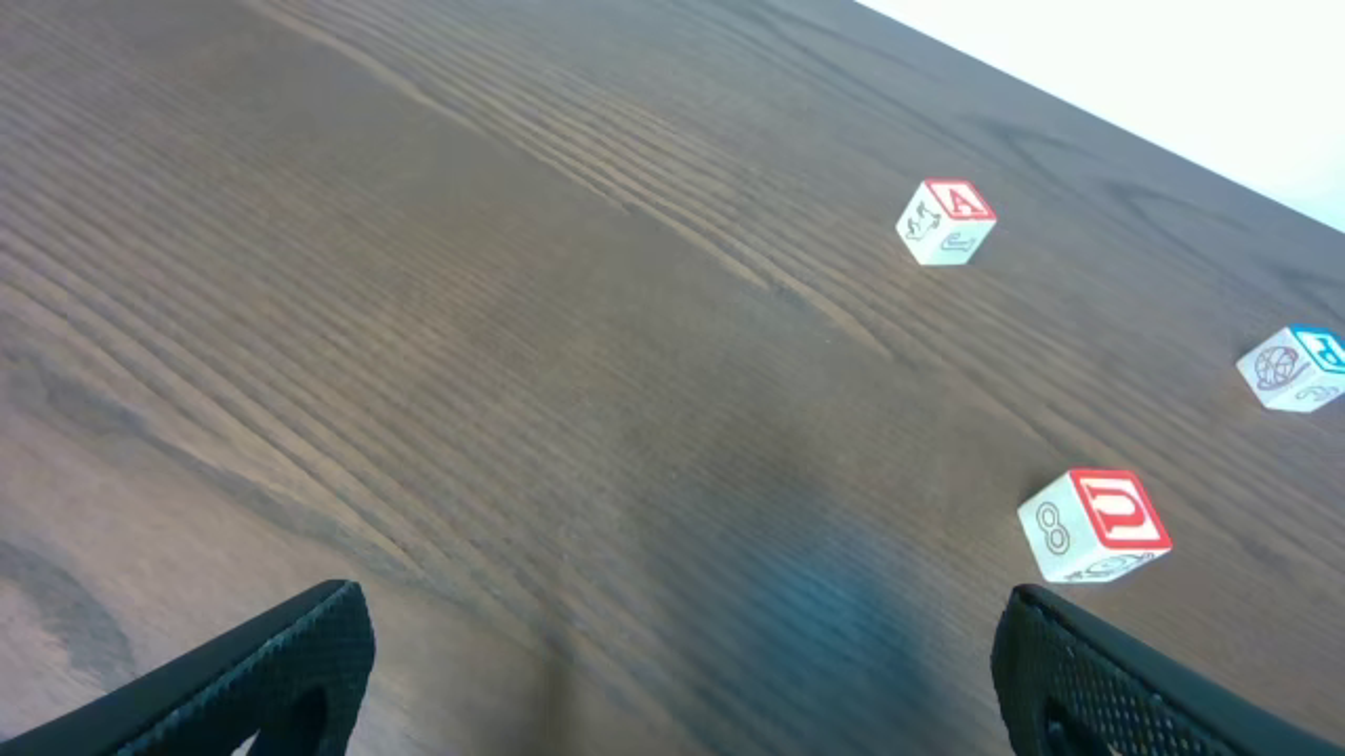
Suppose a straight sweep across the picture passes the blue-faced cube near (1291, 368) and then the block near (1089, 521). Does it end on the left or right side?
Answer:
left
If this photo were turned upside down, would the blue-faced cube near (1291, 368) show up to the left or right of the block near (1089, 521)?
Answer:
left
Counting pixel rows from the top of the image, which of the blue-faced cube near (1291, 368) or the block near (1089, 521) has the higher row index?
Answer:
the block
If a scanner read this picture from top to bottom, which of the block near (1089, 521) or the blue-faced cube near (1291, 368) would get scanned first?
Answer:
the blue-faced cube
